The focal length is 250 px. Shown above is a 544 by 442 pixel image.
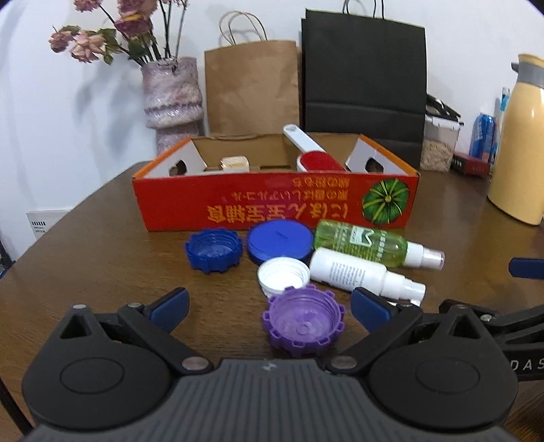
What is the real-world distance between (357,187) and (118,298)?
0.865 ft

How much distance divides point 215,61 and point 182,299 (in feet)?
1.745

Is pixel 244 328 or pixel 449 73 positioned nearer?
pixel 244 328

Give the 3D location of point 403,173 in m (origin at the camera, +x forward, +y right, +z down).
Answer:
(0.278, 0.164, -0.067)

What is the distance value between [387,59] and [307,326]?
1.626ft

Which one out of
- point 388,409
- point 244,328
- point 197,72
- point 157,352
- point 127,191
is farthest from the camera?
point 197,72

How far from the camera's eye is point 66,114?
1.817ft

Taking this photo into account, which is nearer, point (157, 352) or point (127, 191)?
point (157, 352)

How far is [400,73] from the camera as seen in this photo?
38.5cm

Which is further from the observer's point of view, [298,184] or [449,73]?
[449,73]

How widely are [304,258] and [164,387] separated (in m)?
0.199

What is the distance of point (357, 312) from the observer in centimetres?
12.7

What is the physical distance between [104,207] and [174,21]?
0.479 m

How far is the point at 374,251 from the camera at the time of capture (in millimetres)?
215

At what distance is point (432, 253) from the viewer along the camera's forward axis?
8.05 inches

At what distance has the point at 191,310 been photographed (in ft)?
0.630

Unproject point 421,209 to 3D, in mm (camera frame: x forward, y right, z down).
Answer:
(329, 223, -26)

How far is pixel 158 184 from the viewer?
25.6 cm

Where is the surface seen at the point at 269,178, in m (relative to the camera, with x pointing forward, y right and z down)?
(0.253, -0.001, -0.049)

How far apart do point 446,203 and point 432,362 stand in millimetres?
394

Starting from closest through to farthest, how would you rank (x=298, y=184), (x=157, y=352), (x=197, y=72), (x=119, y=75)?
1. (x=157, y=352)
2. (x=298, y=184)
3. (x=197, y=72)
4. (x=119, y=75)

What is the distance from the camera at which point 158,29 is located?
1.451 ft

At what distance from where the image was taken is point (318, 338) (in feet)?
0.447
